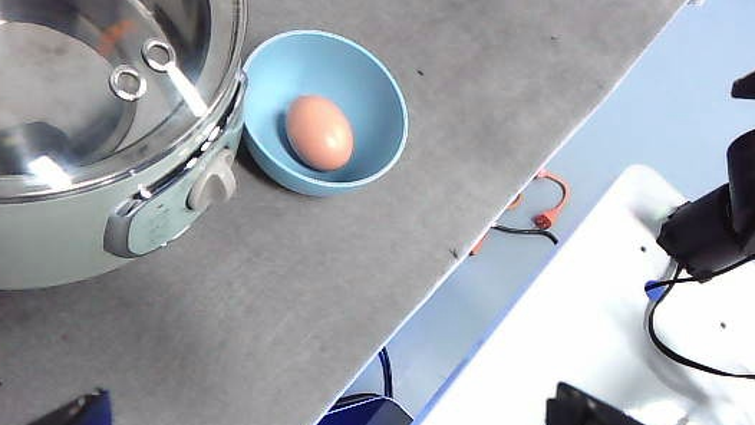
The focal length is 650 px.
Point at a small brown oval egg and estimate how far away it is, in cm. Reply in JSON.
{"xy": [319, 131], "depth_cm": 46.4}
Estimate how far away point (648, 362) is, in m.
0.534
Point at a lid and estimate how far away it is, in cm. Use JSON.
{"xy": [52, 83], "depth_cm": 36.3}
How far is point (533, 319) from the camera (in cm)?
54.3
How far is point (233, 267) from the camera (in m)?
0.442
